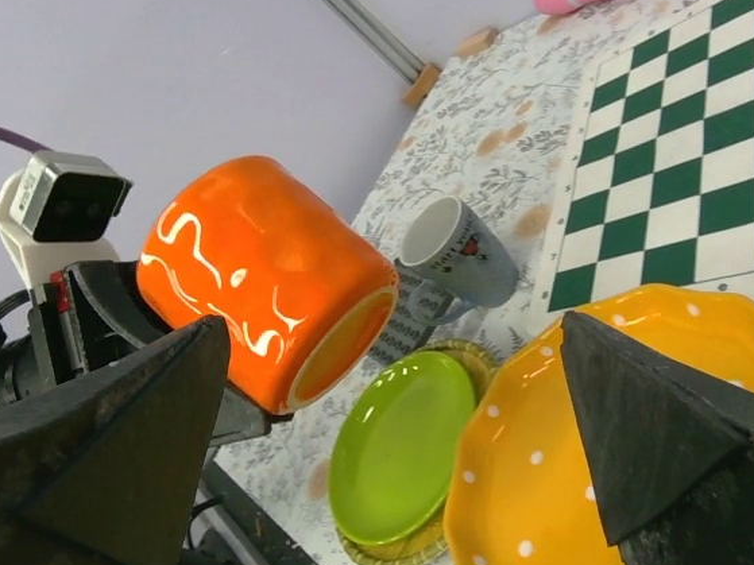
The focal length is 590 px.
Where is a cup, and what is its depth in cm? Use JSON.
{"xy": [256, 278], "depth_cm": 22.8}
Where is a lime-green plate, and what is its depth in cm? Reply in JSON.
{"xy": [405, 445], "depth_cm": 45.2}
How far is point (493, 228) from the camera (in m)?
0.565
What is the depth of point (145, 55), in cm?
79.4
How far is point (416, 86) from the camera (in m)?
0.991
